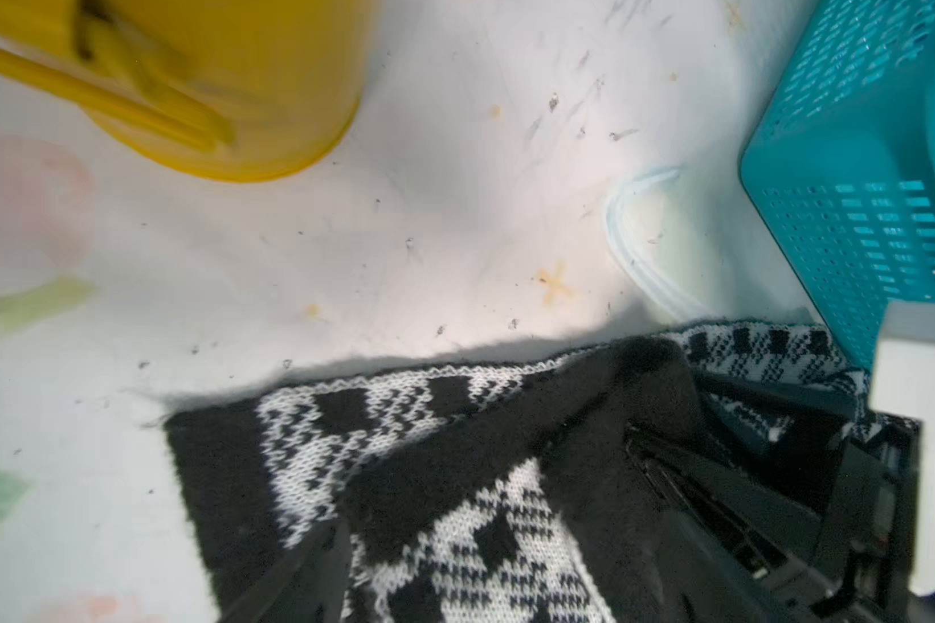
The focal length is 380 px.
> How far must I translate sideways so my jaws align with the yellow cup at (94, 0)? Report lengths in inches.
2.2in to the left
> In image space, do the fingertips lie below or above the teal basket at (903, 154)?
below
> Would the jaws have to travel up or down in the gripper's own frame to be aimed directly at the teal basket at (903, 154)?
up
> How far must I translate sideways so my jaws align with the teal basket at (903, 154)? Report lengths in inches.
7.1in to the right
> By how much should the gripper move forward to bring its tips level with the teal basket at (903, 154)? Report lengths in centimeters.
11.9cm
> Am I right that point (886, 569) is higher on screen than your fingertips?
no
